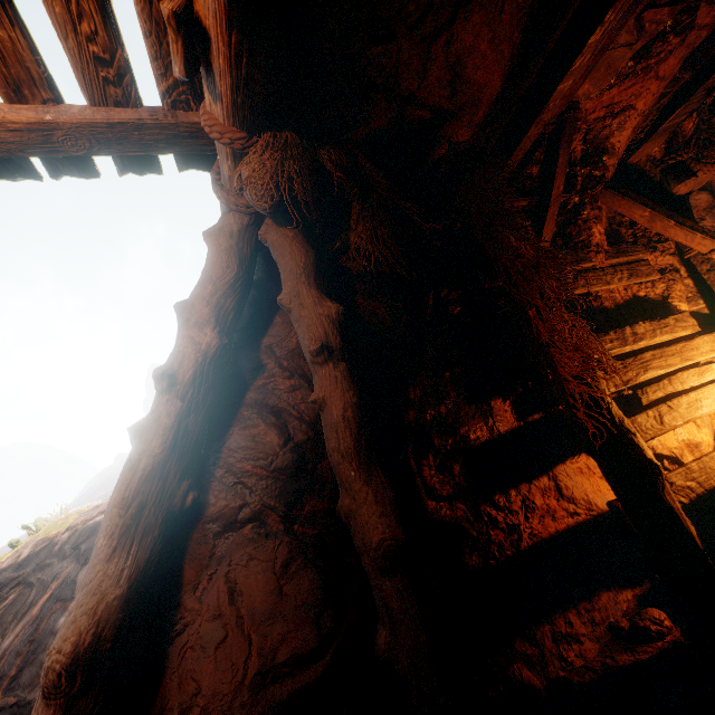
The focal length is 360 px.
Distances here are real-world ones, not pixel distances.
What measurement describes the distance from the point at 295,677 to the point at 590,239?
15.3ft

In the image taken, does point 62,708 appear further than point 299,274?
No

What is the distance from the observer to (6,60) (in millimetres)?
2123

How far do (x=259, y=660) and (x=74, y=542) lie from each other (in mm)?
3677

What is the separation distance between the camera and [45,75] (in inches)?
88.5

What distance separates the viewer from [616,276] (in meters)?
3.91

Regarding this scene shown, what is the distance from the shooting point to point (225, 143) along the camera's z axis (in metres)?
2.41

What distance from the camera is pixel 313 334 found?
2.58 metres

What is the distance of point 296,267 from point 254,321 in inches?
28.1

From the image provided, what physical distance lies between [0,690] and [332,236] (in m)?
4.83

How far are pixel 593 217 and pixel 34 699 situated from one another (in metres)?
6.84

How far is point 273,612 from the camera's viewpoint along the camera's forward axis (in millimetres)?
2104

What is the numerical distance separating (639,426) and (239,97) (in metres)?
4.01

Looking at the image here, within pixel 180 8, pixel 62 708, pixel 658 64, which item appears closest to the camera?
pixel 62 708

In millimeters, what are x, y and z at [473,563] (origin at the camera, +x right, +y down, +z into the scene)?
(880, 1569, 2721)

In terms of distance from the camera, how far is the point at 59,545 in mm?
4262

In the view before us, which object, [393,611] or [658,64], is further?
[658,64]

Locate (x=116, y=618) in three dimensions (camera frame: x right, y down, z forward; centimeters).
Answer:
(-122, 132, 180)

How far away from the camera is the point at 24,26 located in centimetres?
204

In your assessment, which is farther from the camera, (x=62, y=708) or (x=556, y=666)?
(x=556, y=666)

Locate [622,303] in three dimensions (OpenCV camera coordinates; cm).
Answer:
(296, -60, 398)

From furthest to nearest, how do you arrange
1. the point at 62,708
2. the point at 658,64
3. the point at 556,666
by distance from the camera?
1. the point at 658,64
2. the point at 556,666
3. the point at 62,708

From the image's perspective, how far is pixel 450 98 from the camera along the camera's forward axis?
3002 millimetres
